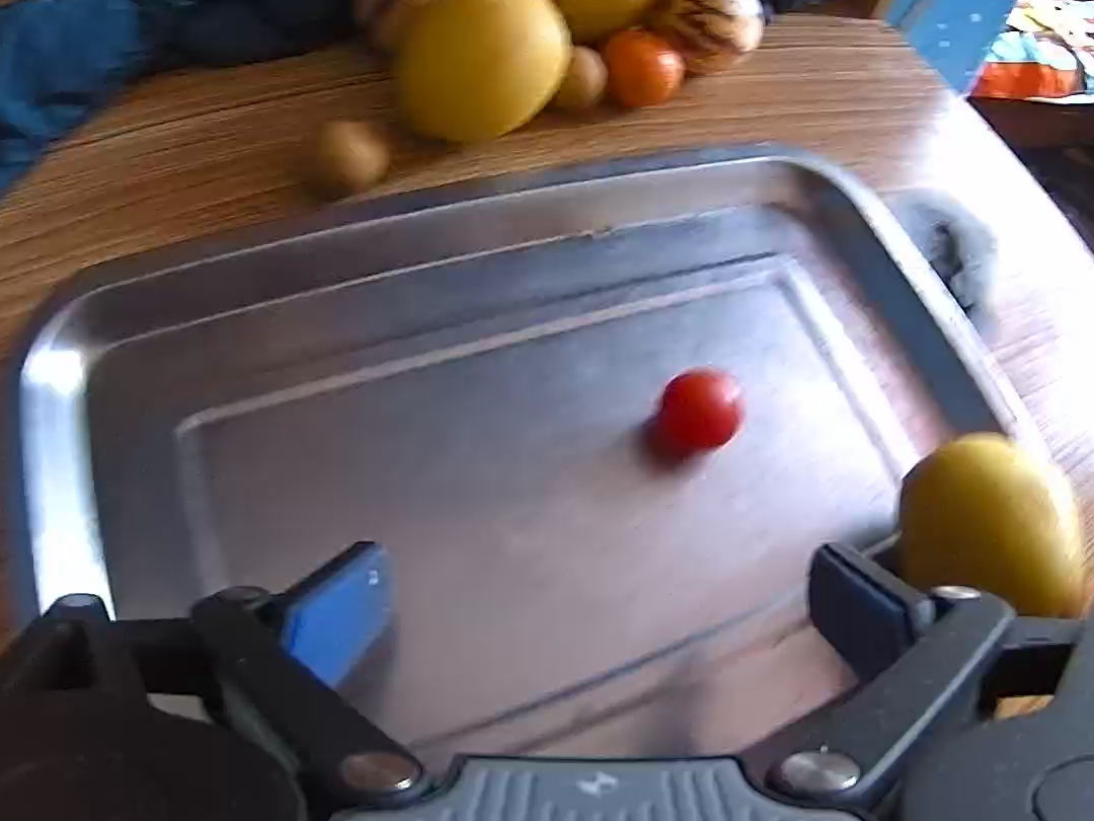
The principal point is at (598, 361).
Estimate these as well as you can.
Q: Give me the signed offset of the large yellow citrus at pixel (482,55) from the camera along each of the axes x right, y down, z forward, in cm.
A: (-3.8, -10.4, 23.0)
